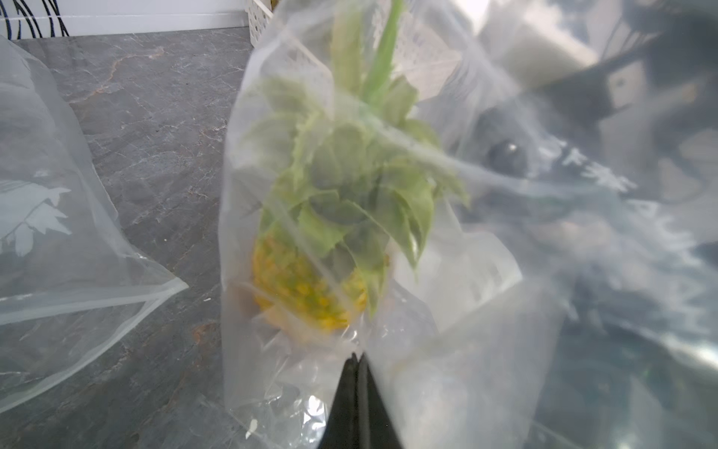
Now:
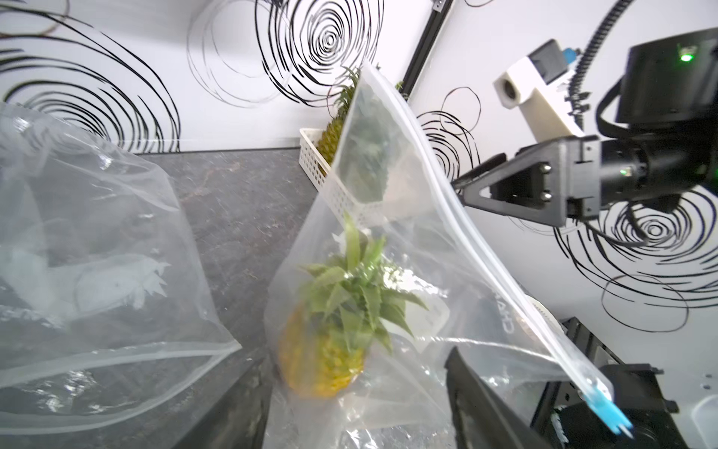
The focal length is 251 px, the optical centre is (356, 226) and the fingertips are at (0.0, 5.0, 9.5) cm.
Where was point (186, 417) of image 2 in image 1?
[123, 386]
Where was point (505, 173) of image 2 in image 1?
out of view
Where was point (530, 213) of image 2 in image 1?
out of view
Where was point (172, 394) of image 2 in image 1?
[93, 357]
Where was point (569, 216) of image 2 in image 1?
out of view
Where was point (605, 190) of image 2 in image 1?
out of view
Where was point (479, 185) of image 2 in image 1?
out of view
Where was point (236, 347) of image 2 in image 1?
[179, 287]
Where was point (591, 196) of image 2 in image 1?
out of view
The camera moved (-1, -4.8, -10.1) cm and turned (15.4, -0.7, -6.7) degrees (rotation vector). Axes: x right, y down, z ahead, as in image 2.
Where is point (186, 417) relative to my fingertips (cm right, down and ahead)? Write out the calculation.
Match in image 1: (123, 386)
Lens distortion: small
With the camera's turn undone = (123, 386) rotated by (-15.4, 0.7, 6.7) degrees = (50, 461)
Disparity in x = 50 − 186 = -136 px
Pixels from centre = 50 − 356 = -306 px
Depth = (focal length × move right − pixels from centre × move ahead) / disparity = (251 × (-1) − (-306) × (-10.1)) / (-136) = (-251 − 3090.6) / (-136) = -3341.6 / (-136) = 24.6 cm
Right of the camera ≈ -16.7 cm
Down from the camera ≈ 17.6 cm
Offset = (right, down, depth) − fingertips = (-16.7, 17.6, 24.6) − (0.0, 5.0, 9.5) = (-16.7, 12.6, 15.1) cm
Would the fingertips close on that exact spot? no
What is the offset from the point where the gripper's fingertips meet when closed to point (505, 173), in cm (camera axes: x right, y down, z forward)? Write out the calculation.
Match in image 1: out of view, so can't triangulate
Depth by eye ≈ 20.9 cm
Right of the camera ≈ 12.4 cm
Down from the camera ≈ -4.2 cm
Offset = (right, down, depth) − fingertips = (12.4, -4.2, 20.9) − (0.0, 5.0, 9.5) = (12.4, -9.2, 11.4) cm
Would the fingertips close on that exact spot? no
